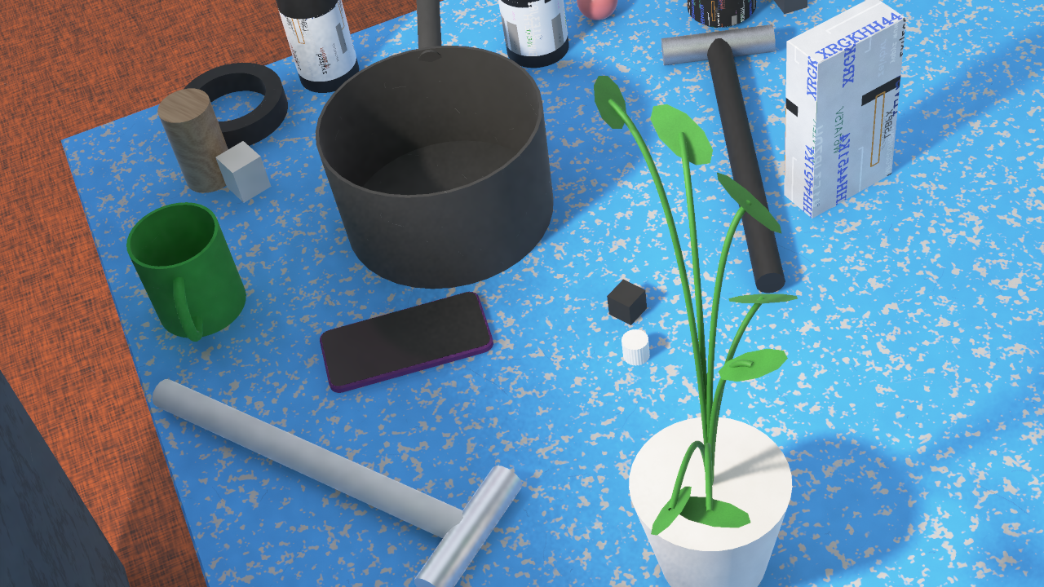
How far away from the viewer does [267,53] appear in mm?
2713

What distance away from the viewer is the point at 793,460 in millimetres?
1074

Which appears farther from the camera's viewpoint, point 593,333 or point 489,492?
point 593,333

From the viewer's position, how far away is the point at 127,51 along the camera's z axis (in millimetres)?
2774

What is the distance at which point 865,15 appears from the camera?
1148mm

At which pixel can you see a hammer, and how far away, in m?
[360,481], 1.081 m

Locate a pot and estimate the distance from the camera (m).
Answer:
[436,147], 1.364 m

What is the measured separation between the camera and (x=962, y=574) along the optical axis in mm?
992

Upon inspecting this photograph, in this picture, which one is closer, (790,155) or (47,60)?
(790,155)

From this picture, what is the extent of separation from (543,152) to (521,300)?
13.1cm

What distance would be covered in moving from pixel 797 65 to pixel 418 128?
0.384 m

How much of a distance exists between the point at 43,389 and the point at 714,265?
53.08 inches

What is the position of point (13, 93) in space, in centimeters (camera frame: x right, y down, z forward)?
(-98.7, -38.8, 272.9)

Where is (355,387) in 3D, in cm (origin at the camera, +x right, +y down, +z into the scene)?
(-13.9, 7.9, 117.3)

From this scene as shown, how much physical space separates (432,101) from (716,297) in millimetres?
573

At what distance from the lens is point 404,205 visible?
3.821 feet

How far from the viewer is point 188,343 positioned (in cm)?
123.5

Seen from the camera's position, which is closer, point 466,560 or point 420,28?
point 466,560

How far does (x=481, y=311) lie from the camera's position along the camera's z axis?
120.6cm
